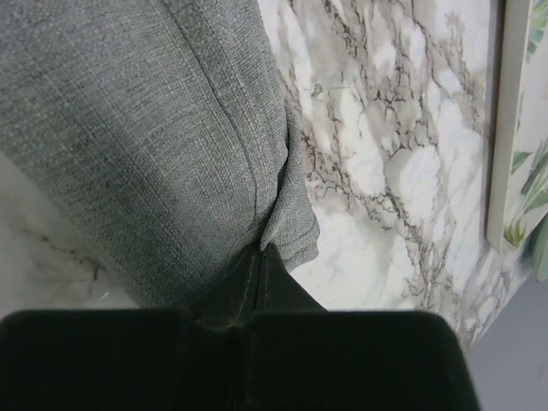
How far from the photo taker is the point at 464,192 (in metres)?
0.277

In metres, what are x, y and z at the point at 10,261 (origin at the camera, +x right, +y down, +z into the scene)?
(-0.083, 0.017, 0.103)

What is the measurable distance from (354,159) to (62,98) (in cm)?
13.6

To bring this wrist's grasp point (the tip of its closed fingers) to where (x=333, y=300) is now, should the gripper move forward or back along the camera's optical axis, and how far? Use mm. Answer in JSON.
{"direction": "forward", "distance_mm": 70}

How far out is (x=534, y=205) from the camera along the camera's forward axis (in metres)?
0.382

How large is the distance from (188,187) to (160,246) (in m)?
0.022

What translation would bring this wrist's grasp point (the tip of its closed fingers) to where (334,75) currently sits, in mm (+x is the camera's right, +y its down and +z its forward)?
(32, -79, 3)

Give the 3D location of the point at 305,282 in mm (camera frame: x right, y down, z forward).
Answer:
(17, 44, 194)

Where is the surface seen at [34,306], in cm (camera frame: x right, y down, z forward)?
(-8.1, 3.3, 11.2)

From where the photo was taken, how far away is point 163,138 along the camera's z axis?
0.104 m

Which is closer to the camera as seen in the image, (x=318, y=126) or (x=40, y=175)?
(x=40, y=175)

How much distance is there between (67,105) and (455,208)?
28.2cm

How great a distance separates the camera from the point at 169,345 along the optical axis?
0.033 m

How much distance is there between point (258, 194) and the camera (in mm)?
129

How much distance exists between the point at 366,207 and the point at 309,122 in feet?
0.242

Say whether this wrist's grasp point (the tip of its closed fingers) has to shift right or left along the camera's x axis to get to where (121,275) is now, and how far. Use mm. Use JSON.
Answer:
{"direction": "left", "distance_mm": 47}

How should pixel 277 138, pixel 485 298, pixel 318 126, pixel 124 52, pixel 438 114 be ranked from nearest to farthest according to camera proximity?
pixel 124 52, pixel 277 138, pixel 318 126, pixel 438 114, pixel 485 298

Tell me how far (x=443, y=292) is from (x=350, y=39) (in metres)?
0.276

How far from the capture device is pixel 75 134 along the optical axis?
91 mm

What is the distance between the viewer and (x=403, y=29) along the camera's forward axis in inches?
6.57

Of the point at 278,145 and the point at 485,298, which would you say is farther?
the point at 485,298

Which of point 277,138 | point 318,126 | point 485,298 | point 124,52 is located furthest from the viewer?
point 485,298

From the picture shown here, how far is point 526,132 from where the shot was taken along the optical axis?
29.1 centimetres

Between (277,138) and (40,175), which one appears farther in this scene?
(277,138)

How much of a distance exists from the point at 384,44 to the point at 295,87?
5.8 cm

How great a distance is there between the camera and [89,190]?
9.8 cm

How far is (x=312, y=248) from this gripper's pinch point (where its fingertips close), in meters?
0.030
